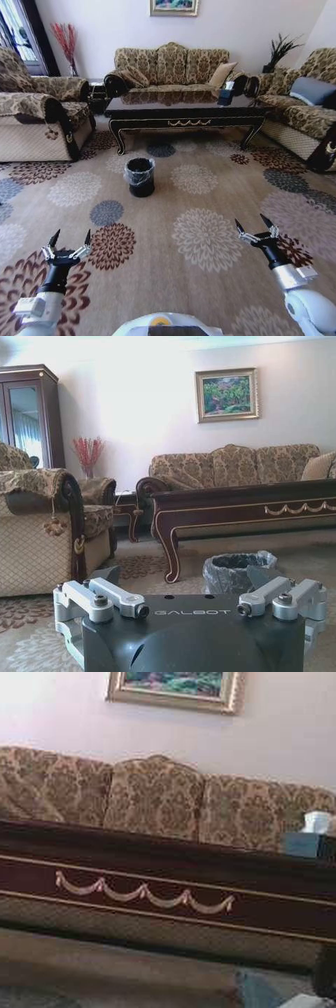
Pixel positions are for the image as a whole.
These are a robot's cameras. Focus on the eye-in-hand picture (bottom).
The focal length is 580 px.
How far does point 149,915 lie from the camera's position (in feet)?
4.90

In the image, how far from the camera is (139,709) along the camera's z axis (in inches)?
143.38

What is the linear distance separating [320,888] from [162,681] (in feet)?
7.99

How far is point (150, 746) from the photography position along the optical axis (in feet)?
11.97

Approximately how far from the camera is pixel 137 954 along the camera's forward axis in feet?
8.51

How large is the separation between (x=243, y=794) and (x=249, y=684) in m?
0.78

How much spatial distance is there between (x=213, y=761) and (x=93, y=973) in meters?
1.94

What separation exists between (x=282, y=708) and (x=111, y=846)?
8.264 feet

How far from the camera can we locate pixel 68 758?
3.35 m

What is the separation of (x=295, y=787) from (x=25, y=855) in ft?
7.39

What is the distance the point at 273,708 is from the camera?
12.125ft

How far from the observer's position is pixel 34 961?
6.925ft

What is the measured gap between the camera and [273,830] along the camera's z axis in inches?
130.36

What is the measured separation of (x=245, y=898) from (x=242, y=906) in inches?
0.94

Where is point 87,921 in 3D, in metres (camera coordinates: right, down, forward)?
(-0.374, 0.378, 2.639)

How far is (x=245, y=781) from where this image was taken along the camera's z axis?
133.96 inches

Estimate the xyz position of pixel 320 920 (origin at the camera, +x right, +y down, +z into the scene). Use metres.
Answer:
(0.375, 0.203, 1.526)

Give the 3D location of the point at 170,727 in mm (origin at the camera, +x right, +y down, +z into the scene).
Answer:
(2, -703, 3656)
